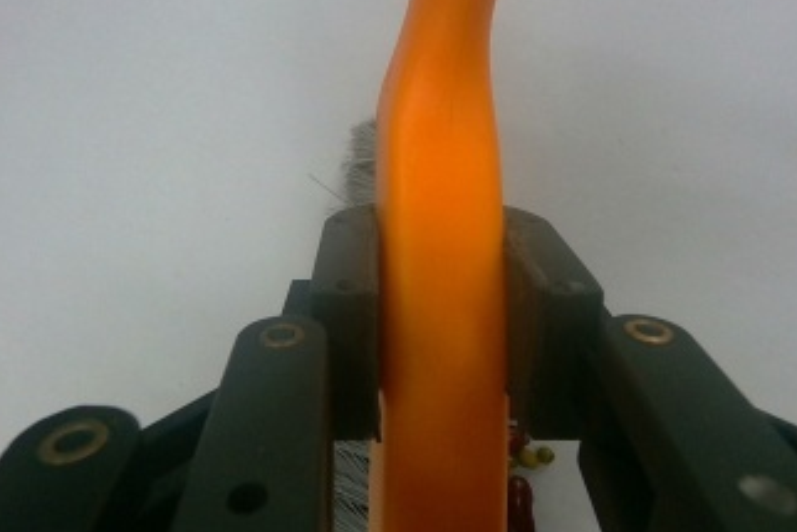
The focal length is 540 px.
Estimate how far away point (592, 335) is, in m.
0.076
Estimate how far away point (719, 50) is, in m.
0.158
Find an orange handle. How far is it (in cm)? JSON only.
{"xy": [439, 456], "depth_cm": 8.0}
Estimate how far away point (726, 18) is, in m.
0.160
